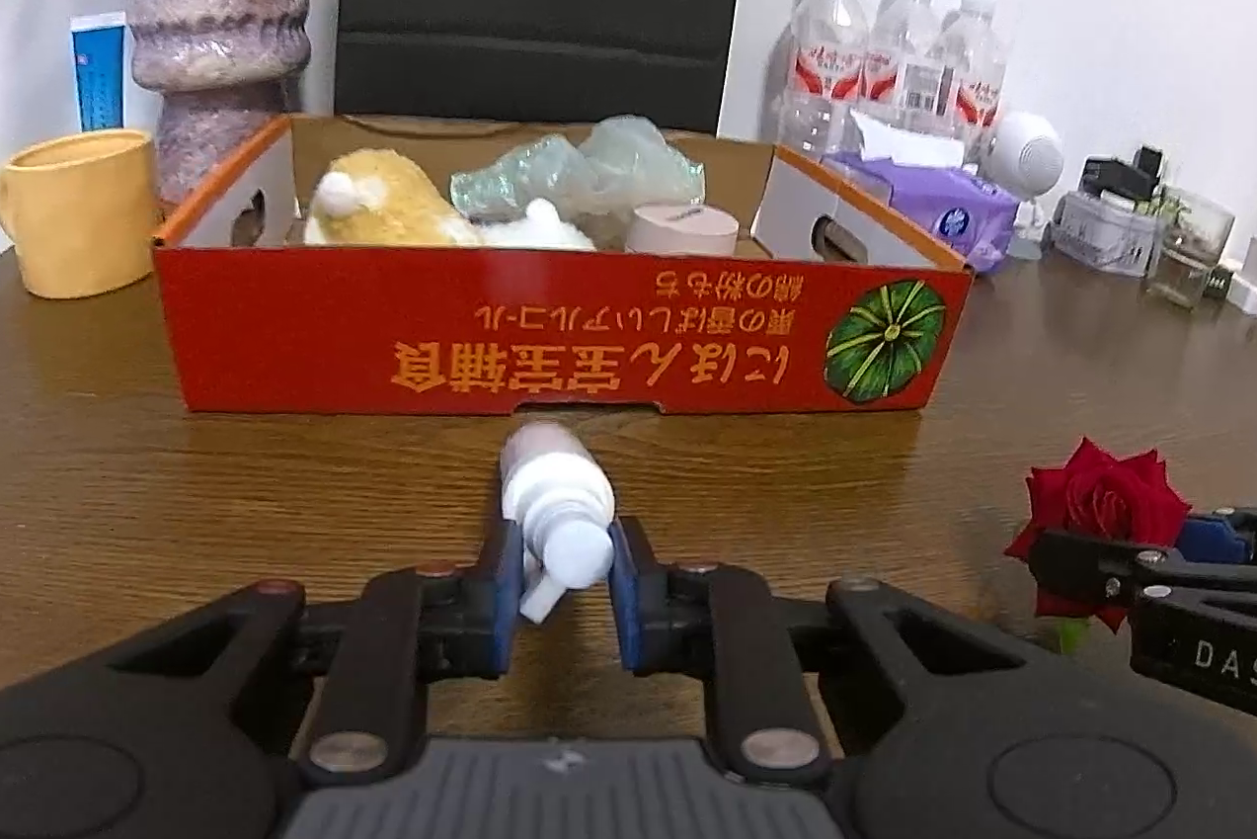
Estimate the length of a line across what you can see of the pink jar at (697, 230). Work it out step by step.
Physical span ≈ 5.5 cm
Endpoints: (628, 229), (739, 231)
Apparent span = sqrt((739 - 628)^2 + (231 - 229)^2) = 111 px
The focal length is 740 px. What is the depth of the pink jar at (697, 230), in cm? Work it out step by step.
Distance = focal length * physical span / apparent span = 740 * 5.5 / 111 = 36.7 cm
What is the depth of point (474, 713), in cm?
16.6
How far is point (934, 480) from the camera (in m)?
0.269
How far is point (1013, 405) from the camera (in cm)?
33.1
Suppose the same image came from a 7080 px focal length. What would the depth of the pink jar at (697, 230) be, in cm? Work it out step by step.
Distance = focal length * physical span / apparent span = 7080 * 5.5 / 111 = 350.8 cm
